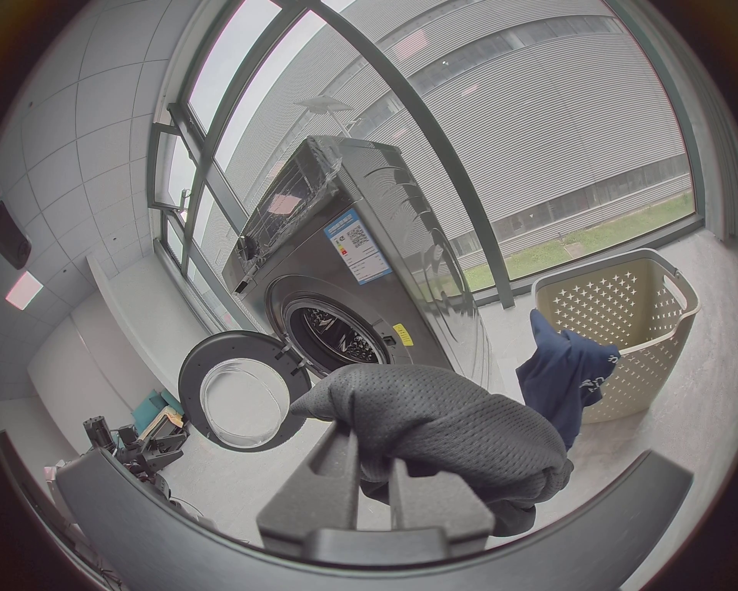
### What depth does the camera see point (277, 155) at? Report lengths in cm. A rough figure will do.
105 cm

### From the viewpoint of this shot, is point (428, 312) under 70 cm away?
Yes

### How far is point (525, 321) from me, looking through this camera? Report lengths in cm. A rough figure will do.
74 cm

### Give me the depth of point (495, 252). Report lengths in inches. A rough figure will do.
30 in

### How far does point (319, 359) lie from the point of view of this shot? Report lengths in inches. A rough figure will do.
25 in

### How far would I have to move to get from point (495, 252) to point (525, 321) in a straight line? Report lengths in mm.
338 mm

